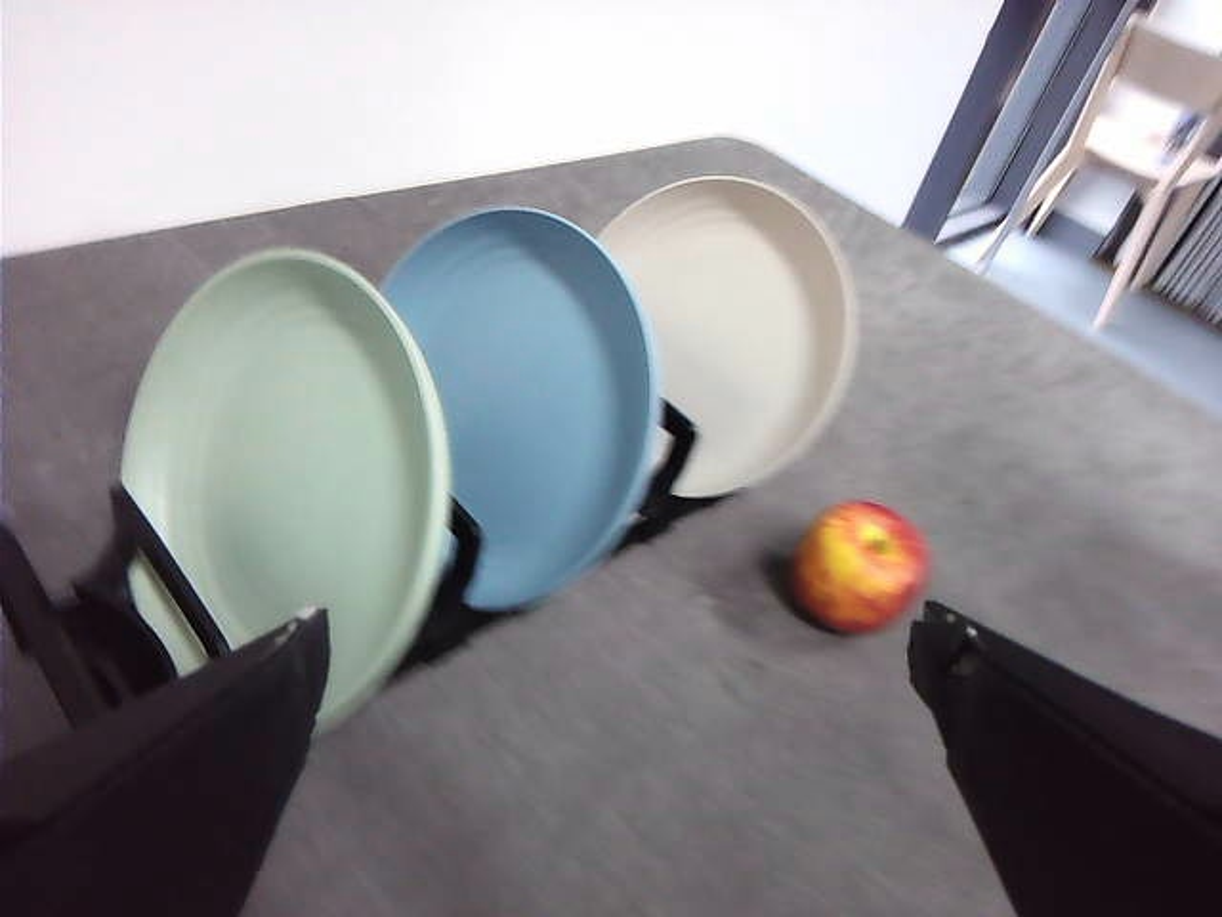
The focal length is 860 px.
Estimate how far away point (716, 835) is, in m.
0.400
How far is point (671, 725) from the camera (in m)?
0.438
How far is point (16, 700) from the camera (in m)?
0.391
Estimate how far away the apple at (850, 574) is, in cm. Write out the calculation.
Physical size ≈ 7.7 cm
Opposite edges: (811, 614), (905, 520)
Size in pixels = √((905 - 811)² + (614 - 520)²) = 133 px
Distance = focal length · physical size / size in pixels = 860 · 7.7 / 133 = 49.8 cm
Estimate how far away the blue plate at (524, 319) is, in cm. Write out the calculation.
Physical size ≈ 19.0 cm
Opposite edges: (489, 211), (586, 565)
Size in pixels = √((586 - 489)² + (565 - 211)²) = 367 px
Distance = focal length · physical size / size in pixels = 860 · 19.0 / 367 = 44.5 cm
